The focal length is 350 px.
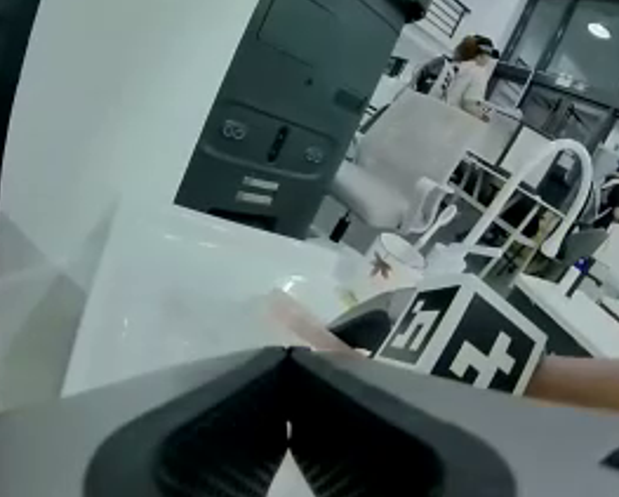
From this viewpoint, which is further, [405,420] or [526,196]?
[526,196]

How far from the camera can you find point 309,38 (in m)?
0.64

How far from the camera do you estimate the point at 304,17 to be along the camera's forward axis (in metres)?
0.60

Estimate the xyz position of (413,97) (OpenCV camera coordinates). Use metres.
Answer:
(0.488, -0.675, 1.502)

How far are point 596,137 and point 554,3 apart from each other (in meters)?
2.74

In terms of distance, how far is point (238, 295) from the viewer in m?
0.39

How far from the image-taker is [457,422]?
7.3cm

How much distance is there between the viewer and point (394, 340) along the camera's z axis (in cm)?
22.1

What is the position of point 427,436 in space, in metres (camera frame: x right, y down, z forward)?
(0.024, 0.039, 0.069)

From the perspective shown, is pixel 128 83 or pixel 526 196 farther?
pixel 526 196

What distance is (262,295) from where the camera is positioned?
0.41 metres

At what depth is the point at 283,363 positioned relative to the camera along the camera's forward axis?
4.15 inches

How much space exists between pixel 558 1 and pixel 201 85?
7550mm

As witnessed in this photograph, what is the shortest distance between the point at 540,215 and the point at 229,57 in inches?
118.81

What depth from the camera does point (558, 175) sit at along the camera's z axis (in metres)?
2.80

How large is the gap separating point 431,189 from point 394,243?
0.76 metres

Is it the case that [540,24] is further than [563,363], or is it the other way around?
[540,24]

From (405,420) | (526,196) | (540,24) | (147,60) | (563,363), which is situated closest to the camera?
(405,420)

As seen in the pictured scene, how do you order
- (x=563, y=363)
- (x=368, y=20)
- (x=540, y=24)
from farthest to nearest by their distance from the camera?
(x=540, y=24)
(x=368, y=20)
(x=563, y=363)

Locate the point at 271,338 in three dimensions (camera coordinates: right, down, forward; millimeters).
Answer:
(-38, 93, 368)

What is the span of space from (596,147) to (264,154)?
579.5 centimetres

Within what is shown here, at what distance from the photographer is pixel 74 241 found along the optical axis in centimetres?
40.1

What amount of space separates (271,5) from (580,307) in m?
1.48
